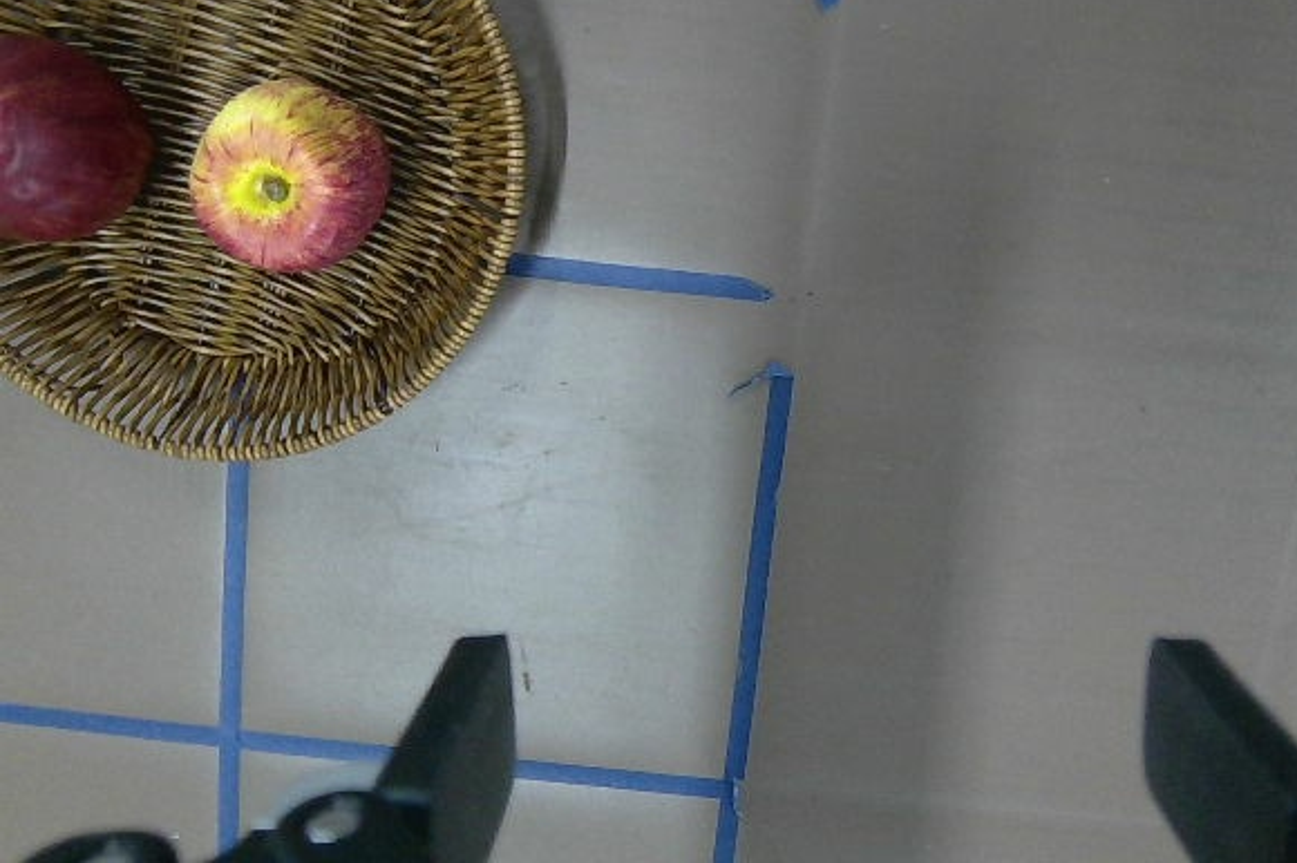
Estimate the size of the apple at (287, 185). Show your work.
Real size ≈ 7.0 cm
Opposite edges: (254, 265), (327, 90)
Size in the image = √((327 - 254)² + (265 - 90)²) = 190 px
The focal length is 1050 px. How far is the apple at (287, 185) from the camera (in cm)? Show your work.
Distance from the camera = focal length · real size / size in the image = 1050 · 7.0 / 190 = 38.7 cm
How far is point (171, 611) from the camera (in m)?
0.480
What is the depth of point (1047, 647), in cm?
48.1
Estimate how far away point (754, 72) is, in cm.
43.5
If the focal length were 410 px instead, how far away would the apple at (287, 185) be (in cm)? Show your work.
Distance from the camera = focal length · real size / size in the image = 410 · 7.0 / 190 = 15.1 cm
